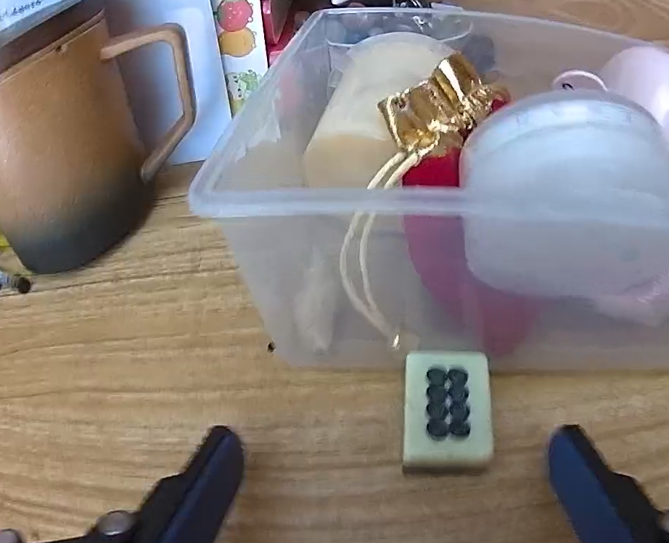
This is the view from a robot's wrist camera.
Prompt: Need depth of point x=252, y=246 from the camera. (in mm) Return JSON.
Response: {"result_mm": 102}

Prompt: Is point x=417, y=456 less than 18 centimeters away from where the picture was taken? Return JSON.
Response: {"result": true}

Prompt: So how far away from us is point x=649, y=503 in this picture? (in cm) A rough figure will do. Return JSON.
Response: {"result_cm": 6}

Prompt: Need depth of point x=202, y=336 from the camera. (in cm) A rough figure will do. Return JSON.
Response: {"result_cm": 16}

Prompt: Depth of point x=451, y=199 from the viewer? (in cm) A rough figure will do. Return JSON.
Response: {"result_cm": 8}

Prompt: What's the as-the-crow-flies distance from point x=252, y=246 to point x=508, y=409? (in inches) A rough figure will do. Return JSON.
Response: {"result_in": 4}

